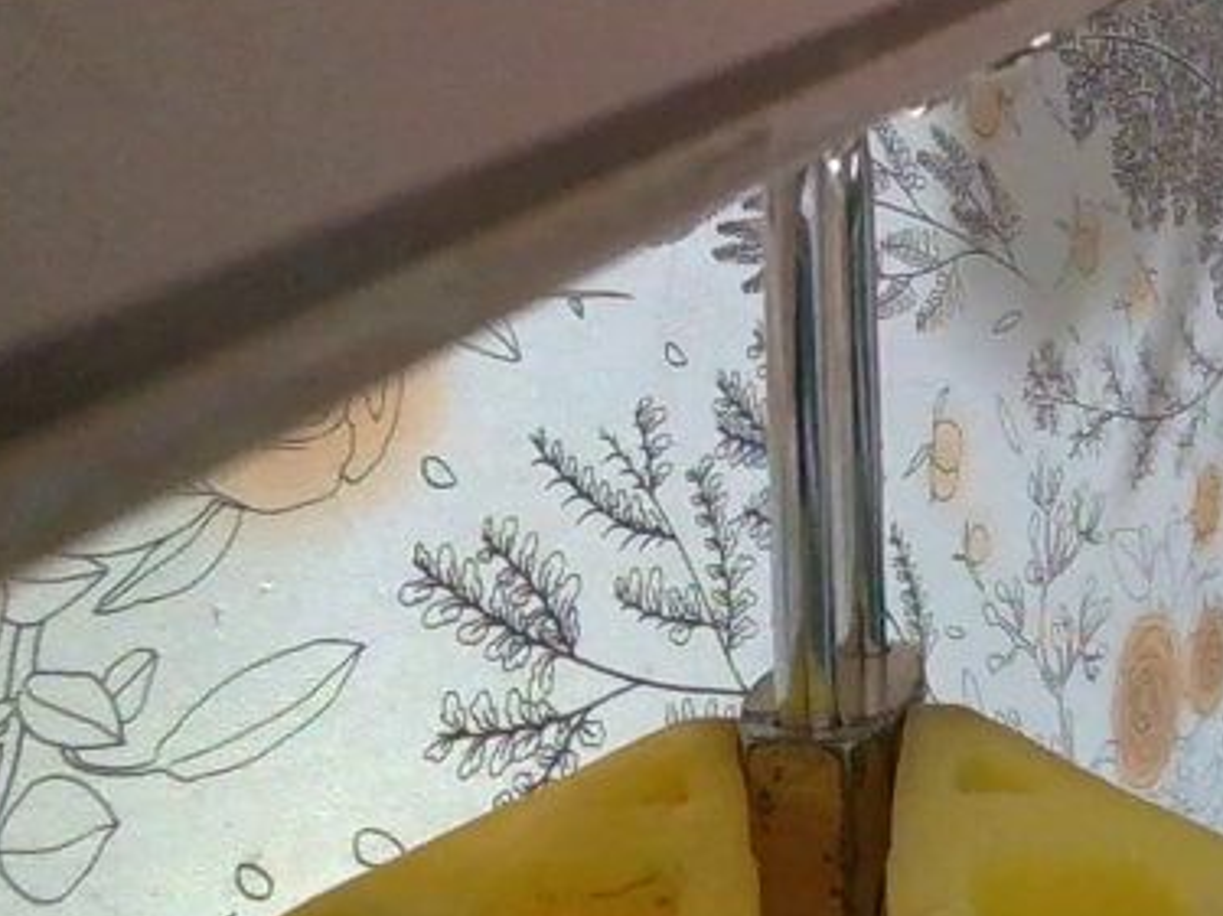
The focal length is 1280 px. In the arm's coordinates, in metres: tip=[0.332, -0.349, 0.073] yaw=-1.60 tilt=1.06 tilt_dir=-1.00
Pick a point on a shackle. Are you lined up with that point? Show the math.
Shackle: pixel (826, 418)
Where the gripper would land if lowered straight down: (377, 701)
Offset right in the picture: about -0.010 m, ignoring height (the point only appears right of the landing spot because of the viewpoint)
Offset up in the picture: about 0.027 m
Picture right, in the arm's axes = (cos(yaw), sin(yaw)) = (cos(-1.60), sin(-1.60)) = (-0.029, -1.000)
Picture up, in the arm's axes = (-sin(yaw), cos(yaw)) = (1.000, -0.029)
Move = offset right * picture right + offset up * picture up = -0.010 * (-0.029, -1.000) + 0.027 * (1.000, -0.029) = (0.027, 0.009) m
Goal = tip + move = (0.332, -0.349) + (0.027, 0.009) = (0.359, -0.340) m
Distance to move = sqrt(0.027^2 + 0.009^2) = 0.028 m
Lined up (within 0.02 m)? 0.028 >= 0.02, so no
